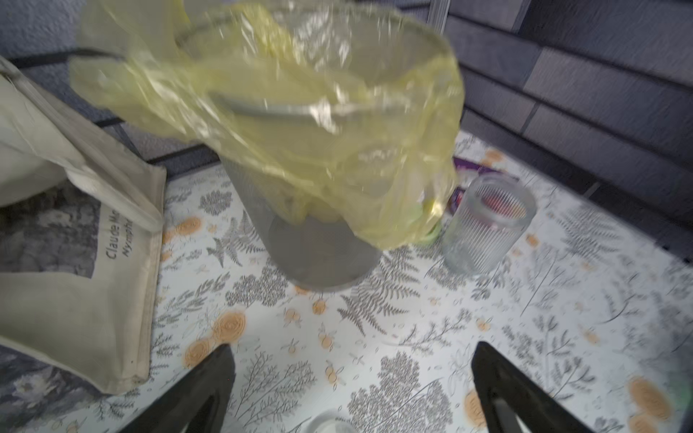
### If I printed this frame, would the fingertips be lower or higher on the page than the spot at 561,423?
higher

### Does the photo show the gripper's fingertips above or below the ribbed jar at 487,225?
below

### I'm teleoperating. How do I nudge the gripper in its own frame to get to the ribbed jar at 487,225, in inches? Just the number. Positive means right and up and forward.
6.4, -2.1, 7.4

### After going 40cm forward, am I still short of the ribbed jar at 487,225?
no

